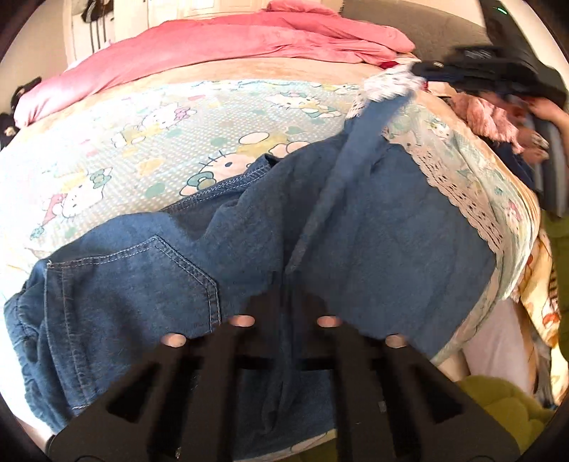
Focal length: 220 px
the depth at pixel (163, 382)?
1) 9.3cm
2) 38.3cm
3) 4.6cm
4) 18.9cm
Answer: 3
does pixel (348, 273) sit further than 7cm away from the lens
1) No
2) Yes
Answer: 2
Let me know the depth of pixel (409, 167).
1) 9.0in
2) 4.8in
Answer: 1
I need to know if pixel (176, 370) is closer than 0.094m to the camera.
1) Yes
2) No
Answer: 1
